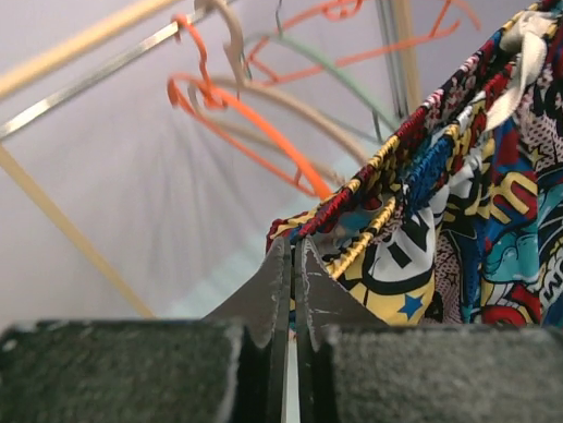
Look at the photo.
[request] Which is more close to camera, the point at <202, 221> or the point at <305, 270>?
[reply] I'd say the point at <305, 270>.
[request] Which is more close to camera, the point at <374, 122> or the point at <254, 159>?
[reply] I'd say the point at <254, 159>.
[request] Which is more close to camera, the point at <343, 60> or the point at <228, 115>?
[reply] I'd say the point at <228, 115>.
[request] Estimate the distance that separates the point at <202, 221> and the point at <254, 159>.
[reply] Straight line: 175 mm.
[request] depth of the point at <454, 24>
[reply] 906 mm, roughly.
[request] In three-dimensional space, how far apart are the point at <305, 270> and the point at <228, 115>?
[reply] Estimated: 770 mm.
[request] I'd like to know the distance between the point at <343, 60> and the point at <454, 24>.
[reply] 257 mm or so.
